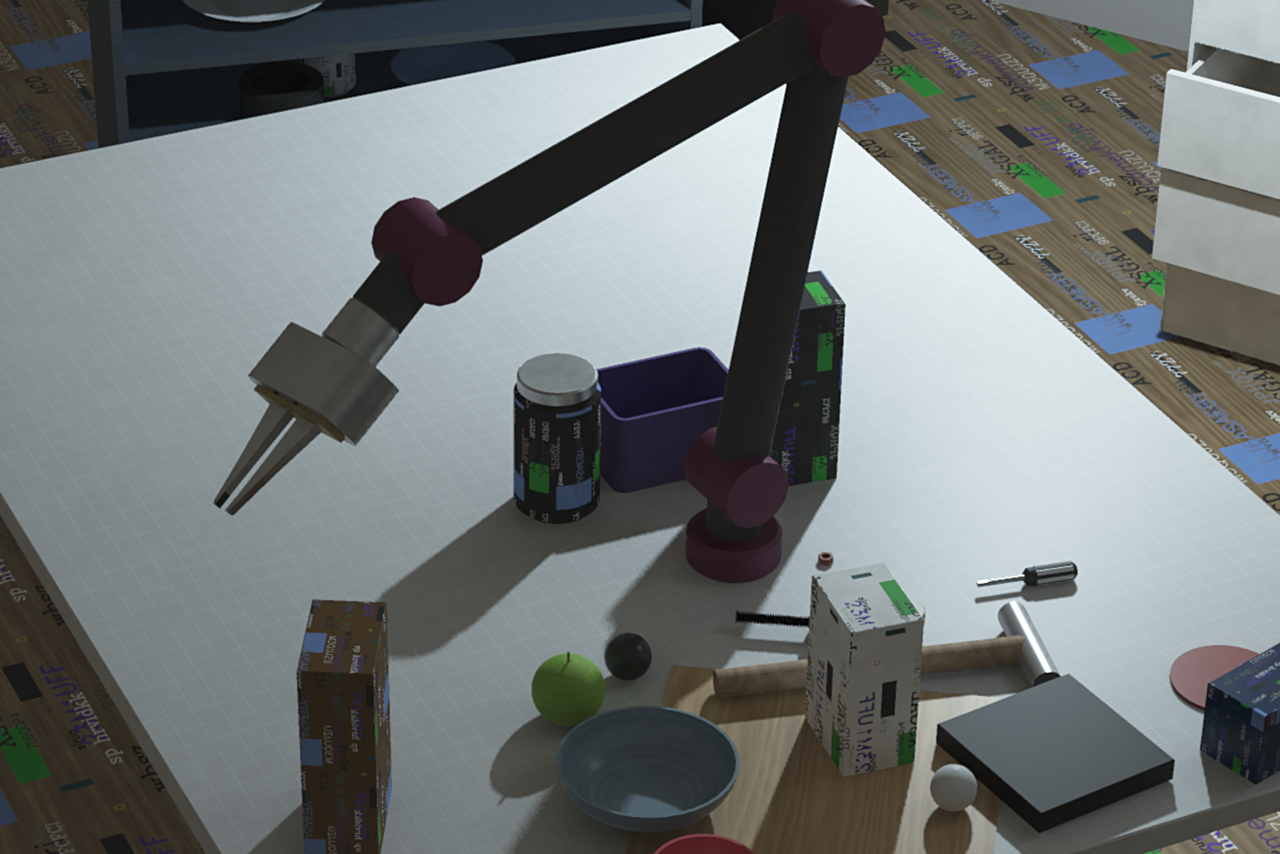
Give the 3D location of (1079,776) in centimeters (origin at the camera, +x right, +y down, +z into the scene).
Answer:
(37.4, 29.8, 310.8)

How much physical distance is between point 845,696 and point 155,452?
0.82 m

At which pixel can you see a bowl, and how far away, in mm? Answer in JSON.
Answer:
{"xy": [647, 767], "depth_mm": 3139}

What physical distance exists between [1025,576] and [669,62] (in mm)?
1130

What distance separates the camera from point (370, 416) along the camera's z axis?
3046 millimetres

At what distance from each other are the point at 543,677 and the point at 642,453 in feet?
1.27

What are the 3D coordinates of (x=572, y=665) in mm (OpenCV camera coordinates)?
(-59, 207, 3173)

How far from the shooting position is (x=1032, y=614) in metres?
3.35

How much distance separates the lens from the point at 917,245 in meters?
3.94

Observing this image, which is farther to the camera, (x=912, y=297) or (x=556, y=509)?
(x=912, y=297)

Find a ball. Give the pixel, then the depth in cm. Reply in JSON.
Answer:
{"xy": [953, 787], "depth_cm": 307.6}

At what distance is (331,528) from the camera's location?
3.46 m

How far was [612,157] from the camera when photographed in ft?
10.24

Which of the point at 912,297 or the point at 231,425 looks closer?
the point at 231,425

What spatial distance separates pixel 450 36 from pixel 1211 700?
1955 millimetres

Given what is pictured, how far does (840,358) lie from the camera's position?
346.9cm

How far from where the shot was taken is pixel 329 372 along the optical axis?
305.0 cm

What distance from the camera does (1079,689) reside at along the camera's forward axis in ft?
10.55

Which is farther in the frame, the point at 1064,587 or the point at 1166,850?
the point at 1166,850
